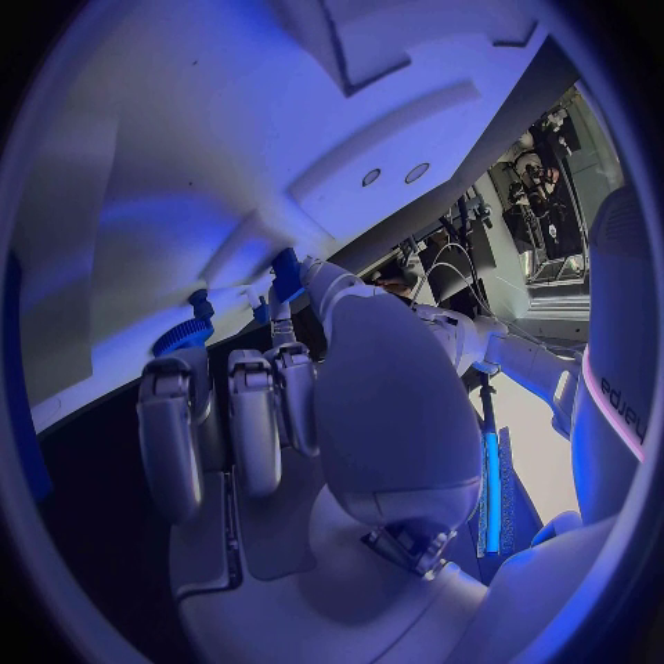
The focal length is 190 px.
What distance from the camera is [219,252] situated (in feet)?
0.290

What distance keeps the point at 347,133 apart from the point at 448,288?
1.487m

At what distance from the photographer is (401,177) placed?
110 mm

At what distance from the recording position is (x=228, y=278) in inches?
4.24

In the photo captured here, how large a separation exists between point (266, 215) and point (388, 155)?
0.229 ft

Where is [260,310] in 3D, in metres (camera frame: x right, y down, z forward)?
(-0.081, -0.021, 0.214)

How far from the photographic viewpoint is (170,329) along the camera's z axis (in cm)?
12.1

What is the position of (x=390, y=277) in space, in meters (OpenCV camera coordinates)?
(0.740, -0.519, 2.080)

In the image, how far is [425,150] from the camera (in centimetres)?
8.6

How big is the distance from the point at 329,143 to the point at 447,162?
0.130 meters

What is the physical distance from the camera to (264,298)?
22.2 cm

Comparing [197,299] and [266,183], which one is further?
[197,299]

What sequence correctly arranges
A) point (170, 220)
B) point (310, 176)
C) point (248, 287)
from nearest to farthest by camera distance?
1. point (170, 220)
2. point (310, 176)
3. point (248, 287)

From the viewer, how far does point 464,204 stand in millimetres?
542

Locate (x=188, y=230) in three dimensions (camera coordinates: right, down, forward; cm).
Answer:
(-5.9, -3.5, 6.1)

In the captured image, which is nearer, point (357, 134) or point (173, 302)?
point (357, 134)

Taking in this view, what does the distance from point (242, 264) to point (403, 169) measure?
4.57 inches

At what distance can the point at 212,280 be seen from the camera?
0.318 ft

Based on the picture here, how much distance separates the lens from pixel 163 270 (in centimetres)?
6.7

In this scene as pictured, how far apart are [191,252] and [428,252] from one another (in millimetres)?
1431

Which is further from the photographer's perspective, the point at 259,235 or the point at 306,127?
the point at 259,235

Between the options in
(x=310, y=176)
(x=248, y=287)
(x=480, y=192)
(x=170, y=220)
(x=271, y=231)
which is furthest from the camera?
(x=480, y=192)

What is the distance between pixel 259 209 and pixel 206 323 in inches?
2.92
